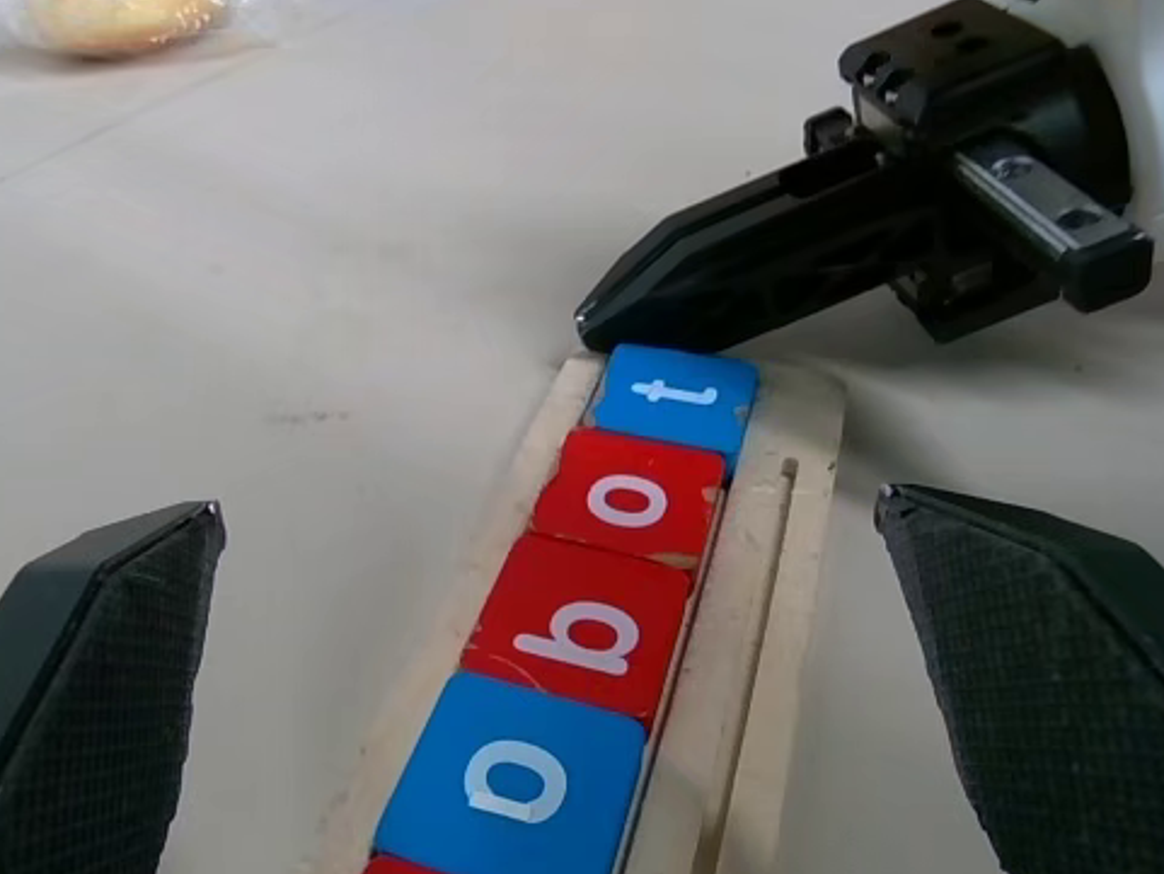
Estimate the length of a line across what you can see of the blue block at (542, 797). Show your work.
Actual span ≈ 2.7 cm
Edge pixels: (414, 753), (622, 825)
Span in pixels = √((622 - 414)² + (825 - 753)²) = 220 px
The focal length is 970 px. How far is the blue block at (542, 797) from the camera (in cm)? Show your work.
Depth = focal length × actual span / span in pixels = 970 × 2.7 / 220 = 11.9 cm
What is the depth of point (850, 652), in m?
0.149
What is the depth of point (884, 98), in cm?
17.8
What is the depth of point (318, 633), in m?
0.152
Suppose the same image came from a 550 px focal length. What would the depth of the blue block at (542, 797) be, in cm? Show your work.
Depth = focal length × actual span / span in pixels = 550 × 2.7 / 220 = 6.8 cm
